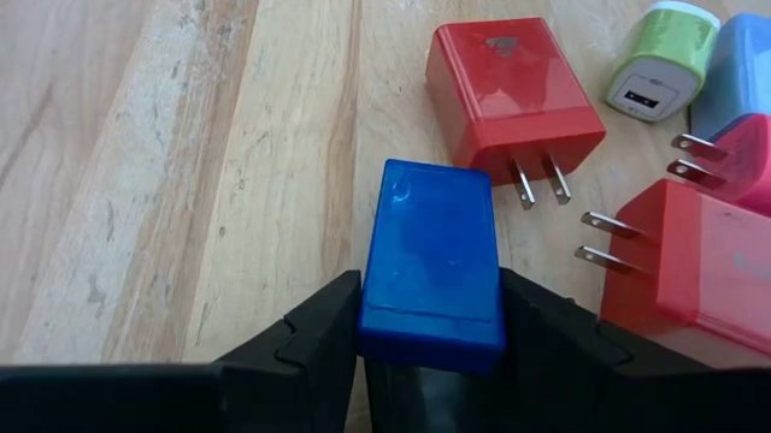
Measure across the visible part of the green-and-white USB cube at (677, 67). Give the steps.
Real size ≈ 2.8 cm
Opposite edges: (631, 44), (704, 81)
Size in pixels = √((704 - 631)² + (81 - 44)²) = 82 px
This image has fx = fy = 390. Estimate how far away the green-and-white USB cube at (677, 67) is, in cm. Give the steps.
Distance from the camera = focal length · real size / size in pixels = 390 · 2.8 / 82 = 13.3 cm
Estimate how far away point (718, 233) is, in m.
0.11
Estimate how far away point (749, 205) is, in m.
0.12
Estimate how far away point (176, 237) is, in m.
0.12
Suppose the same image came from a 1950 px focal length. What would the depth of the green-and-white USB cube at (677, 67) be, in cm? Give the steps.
Distance from the camera = focal length · real size / size in pixels = 1950 · 2.8 / 82 = 66.6 cm
